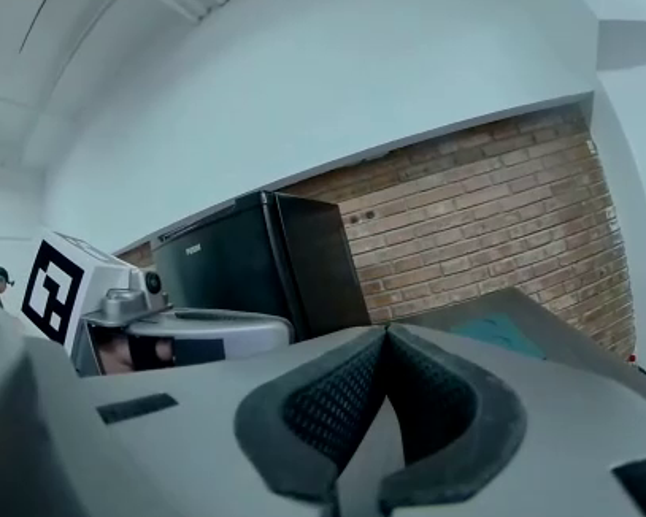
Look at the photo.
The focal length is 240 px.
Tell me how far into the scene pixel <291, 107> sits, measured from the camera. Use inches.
36.0 inches
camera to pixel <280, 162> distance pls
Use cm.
95.8 centimeters
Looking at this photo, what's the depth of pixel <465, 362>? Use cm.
6.7 centimeters
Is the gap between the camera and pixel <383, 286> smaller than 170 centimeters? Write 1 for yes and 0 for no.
1
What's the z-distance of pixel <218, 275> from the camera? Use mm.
519 millimeters
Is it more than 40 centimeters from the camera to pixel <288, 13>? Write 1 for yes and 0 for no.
1
